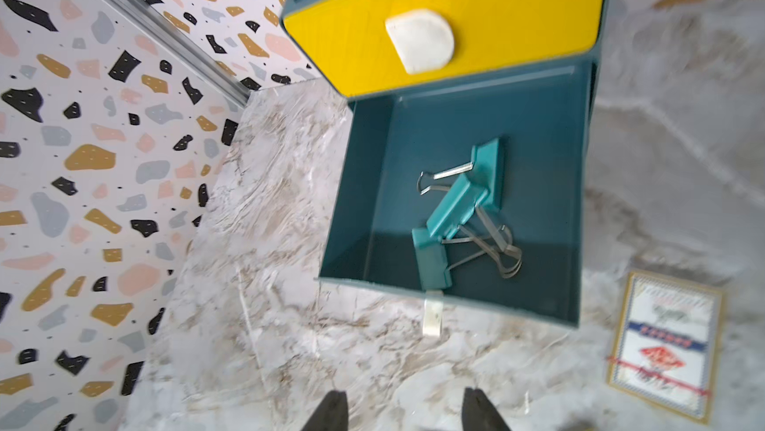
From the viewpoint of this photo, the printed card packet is two hundred seventeen millimetres away.
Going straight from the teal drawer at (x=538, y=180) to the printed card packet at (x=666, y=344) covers one hundred forty-six millimetres.
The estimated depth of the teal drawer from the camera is two hundred thirty-eight millimetres.
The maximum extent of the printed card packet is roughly eighty-eight millimetres.
